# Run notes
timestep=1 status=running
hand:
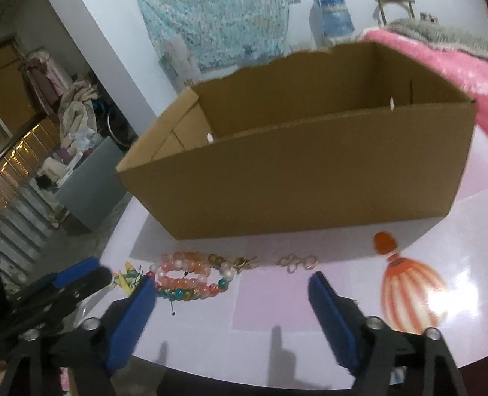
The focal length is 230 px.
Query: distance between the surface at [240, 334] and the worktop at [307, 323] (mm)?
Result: 55 millimeters
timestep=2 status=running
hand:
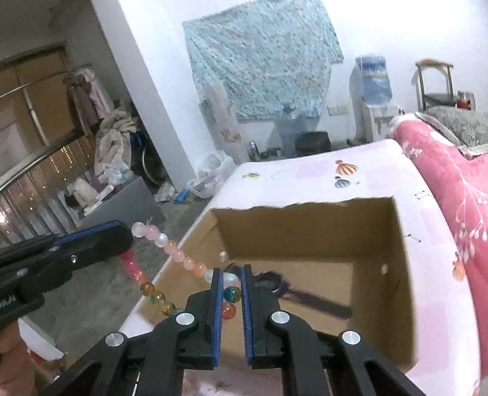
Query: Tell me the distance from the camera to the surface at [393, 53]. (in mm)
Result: 1325 millimeters
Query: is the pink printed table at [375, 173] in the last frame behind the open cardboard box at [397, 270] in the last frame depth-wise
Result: Yes
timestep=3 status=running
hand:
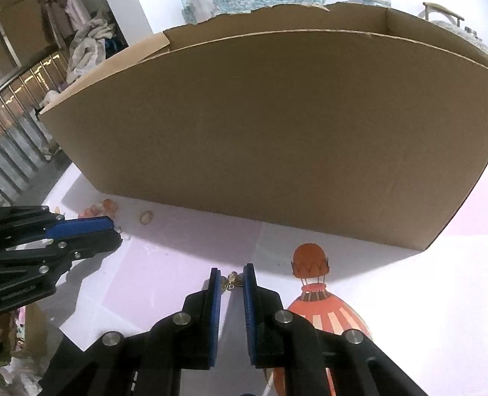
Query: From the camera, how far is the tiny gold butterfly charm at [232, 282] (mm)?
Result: 126 millimeters
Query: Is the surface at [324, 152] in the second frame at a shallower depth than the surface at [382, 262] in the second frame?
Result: No
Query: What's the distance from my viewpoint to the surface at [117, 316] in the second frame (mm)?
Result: 979 millimeters
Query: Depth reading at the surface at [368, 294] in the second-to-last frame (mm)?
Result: 270 millimeters
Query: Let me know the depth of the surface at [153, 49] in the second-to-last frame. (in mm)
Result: 1448 millimeters
